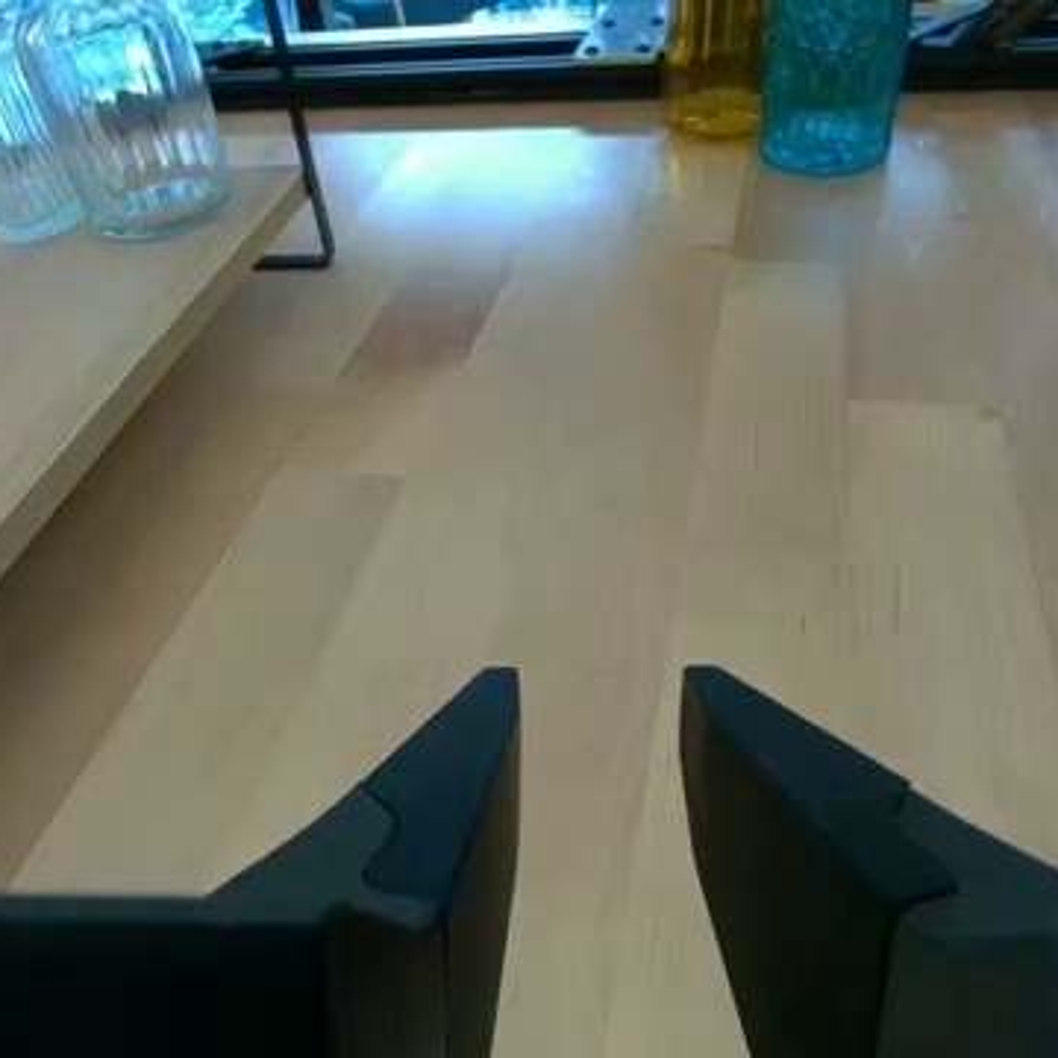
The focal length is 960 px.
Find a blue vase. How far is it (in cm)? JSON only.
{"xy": [830, 48], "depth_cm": 42.4}
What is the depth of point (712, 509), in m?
0.289
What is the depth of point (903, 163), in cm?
45.4
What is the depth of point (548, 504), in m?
0.299
